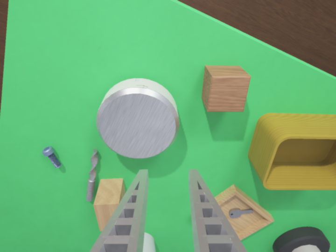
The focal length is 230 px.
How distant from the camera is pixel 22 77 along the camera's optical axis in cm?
23.9

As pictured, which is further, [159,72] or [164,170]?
[164,170]

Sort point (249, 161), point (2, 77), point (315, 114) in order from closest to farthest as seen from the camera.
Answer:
point (315, 114), point (249, 161), point (2, 77)

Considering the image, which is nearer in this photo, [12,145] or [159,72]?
[159,72]

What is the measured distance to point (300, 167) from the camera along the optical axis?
0.991ft

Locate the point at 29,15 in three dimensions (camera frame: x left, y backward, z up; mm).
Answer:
(125, -211, 100)

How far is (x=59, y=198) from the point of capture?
1.081 ft

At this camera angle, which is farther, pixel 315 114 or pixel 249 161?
pixel 249 161

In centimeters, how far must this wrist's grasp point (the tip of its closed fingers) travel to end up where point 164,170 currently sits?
18.3

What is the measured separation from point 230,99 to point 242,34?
65 millimetres

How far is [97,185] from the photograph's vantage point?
0.321 metres

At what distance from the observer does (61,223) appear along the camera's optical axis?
357 mm

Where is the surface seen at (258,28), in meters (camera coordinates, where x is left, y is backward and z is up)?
(-0.425, -1.092, 0.456)

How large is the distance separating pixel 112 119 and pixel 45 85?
84 millimetres

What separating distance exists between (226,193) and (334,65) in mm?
1236

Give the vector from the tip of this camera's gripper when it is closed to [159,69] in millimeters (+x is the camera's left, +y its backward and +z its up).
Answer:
(9, -110, 88)

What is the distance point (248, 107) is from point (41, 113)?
0.237 metres

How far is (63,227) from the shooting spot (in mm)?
362

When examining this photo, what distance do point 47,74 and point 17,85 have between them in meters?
0.035

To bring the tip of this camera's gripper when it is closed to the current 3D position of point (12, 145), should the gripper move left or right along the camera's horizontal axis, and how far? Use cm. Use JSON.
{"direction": "left", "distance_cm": 18.8}

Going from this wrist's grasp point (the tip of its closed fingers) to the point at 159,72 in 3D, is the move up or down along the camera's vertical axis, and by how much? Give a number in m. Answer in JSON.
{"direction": "up", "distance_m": 0.085}

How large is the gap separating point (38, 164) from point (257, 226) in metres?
0.334

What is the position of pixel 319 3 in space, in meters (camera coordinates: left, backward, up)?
(-0.684, -1.049, 0.551)

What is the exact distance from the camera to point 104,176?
31.2 cm

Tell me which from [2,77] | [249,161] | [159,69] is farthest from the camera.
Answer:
[2,77]

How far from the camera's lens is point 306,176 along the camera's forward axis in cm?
28.8

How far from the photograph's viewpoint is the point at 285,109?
0.273 m
